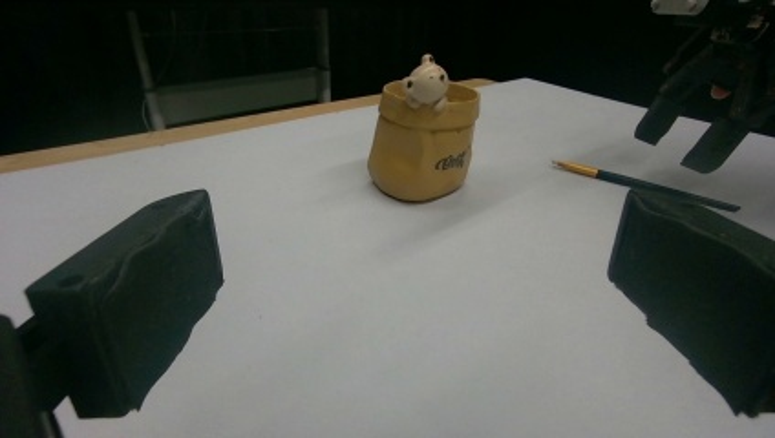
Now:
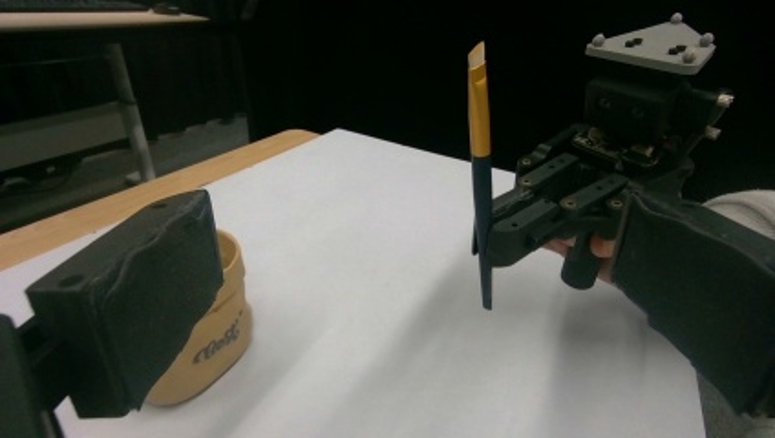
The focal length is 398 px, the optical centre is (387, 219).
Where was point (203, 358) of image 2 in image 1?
[441, 168]
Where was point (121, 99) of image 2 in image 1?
[319, 65]
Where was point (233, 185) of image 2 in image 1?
hidden
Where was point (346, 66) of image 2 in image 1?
[528, 39]
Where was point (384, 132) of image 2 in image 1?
hidden
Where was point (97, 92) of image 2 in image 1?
[299, 59]
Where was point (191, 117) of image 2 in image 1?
[364, 91]
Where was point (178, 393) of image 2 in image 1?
[417, 191]
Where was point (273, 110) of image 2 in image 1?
hidden
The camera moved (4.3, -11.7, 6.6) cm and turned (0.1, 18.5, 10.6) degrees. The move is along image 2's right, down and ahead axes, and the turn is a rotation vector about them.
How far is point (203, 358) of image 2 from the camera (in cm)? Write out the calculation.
Same point in image 1: (441, 168)
Lens distortion: small
Corrected for the turn = (441, 168) rotated by (-0.1, -18.5, -10.6) degrees = (302, 171)
Shift in y = 171 - 358 = -187 px
Pixels from centre = 171 - 219 = -48 px
Depth = (focal length × move down - pixels from centre × move ahead) / shift = (398 × (-11.7) - (-48) × 6.6) / (-187) = (-4656.6 - (-316.8)) / (-187) = -4339.8 / (-187) = 23.2 cm
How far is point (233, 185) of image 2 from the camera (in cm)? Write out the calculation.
Same point in image 1: hidden, so can't triangulate
Estimated depth ≈ 48.2 cm
